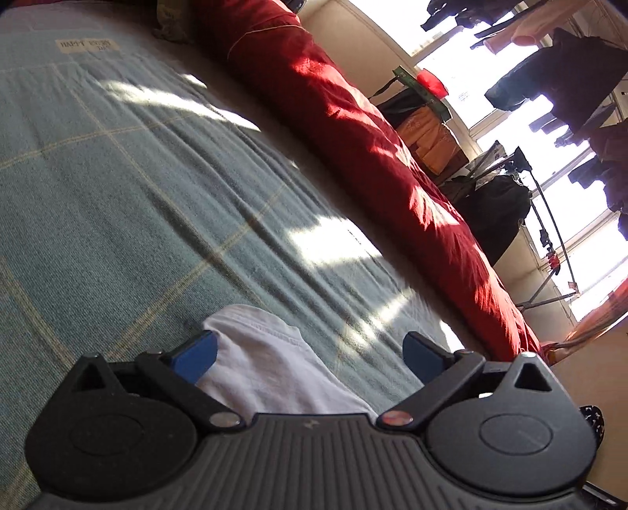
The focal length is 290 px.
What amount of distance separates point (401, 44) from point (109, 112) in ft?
7.451

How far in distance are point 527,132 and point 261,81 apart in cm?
241.8

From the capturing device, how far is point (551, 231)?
77.67 inches

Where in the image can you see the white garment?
[274,365]

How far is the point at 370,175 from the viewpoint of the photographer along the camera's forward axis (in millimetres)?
543

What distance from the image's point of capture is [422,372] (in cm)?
11.7

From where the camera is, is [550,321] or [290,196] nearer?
[290,196]

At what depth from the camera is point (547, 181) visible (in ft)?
6.288

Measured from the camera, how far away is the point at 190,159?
26.7 cm

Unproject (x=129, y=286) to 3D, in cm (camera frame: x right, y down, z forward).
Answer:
(-11.5, 1.5, 15.8)

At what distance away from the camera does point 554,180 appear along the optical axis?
1.886 metres

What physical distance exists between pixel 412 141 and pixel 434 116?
209 mm

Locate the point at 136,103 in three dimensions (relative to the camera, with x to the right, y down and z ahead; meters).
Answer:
(-0.196, -0.177, 0.246)

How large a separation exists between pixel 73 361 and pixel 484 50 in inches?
100.51

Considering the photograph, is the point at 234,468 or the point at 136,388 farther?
the point at 136,388

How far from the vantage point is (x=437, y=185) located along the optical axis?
1.650m

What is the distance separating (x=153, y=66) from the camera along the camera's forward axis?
30.8 cm

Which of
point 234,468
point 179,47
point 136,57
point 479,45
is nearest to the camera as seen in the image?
point 234,468
